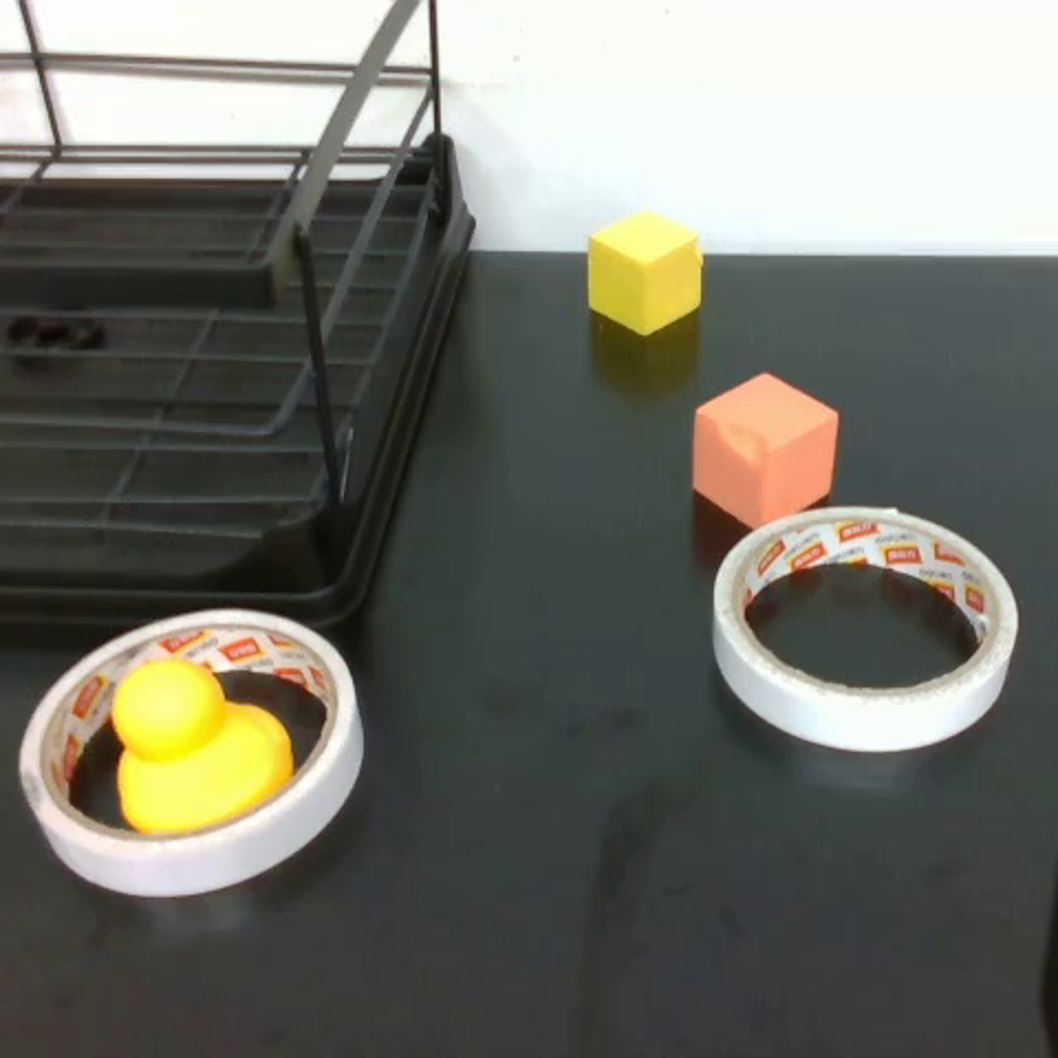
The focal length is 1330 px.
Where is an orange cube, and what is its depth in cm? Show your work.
Location: (768, 446)
Edge pixels: (760, 526), (770, 374)
Size in pixels = sqrt((770 - 760)^2 + (526 - 374)^2) = 152 px
Real size: about 6.2 cm
Depth = focal length * real size / size in pixels = 1330 * 6.2 / 152 = 54.2 cm
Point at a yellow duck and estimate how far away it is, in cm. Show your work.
Location: (188, 746)
Edge pixels: (124, 749), (286, 736)
Size in pixels = sqrt((286 - 124)^2 + (749 - 736)^2) = 163 px
Real size: about 4.7 cm
Depth = focal length * real size / size in pixels = 1330 * 4.7 / 163 = 38.3 cm
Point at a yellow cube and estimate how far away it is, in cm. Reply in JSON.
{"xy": [644, 270], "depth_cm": 60.3}
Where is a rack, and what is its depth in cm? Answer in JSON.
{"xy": [144, 375], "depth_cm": 56.1}
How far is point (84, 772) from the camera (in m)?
0.414
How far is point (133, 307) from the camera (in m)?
0.383
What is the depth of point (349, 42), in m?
0.671
